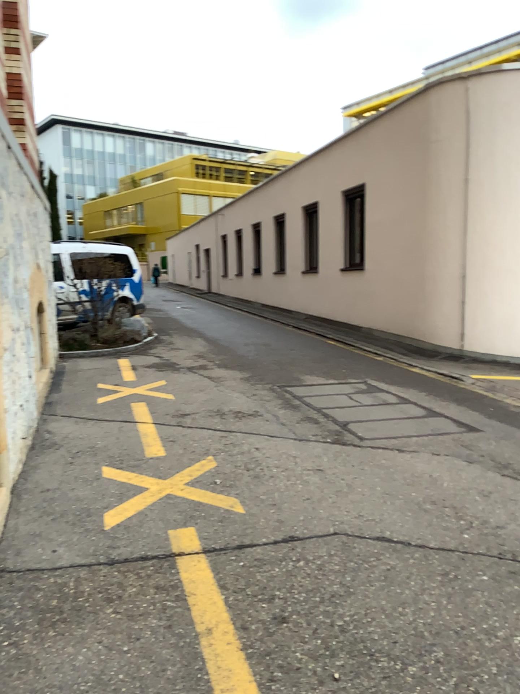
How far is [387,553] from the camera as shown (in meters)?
2.89

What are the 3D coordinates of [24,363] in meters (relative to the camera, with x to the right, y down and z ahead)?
(-1.68, 0.17, 4.11)

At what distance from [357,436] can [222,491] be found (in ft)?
5.37

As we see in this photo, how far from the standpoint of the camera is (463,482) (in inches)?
152

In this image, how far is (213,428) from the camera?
195 inches

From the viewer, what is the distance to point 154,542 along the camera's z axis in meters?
2.95

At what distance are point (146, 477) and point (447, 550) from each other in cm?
194

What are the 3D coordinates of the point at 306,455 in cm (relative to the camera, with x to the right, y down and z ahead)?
(36, 89, 436)

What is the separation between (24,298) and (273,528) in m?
2.51

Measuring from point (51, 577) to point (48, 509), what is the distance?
741 mm

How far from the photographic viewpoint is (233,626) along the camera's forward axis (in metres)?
2.30

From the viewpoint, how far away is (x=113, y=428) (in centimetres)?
488

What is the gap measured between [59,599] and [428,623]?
5.09 feet

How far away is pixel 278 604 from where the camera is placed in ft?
8.05

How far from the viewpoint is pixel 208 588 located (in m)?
2.56

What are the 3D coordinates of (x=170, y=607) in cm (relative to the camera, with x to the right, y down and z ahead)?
(-37, 113, 242)

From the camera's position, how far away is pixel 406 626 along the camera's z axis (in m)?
2.31
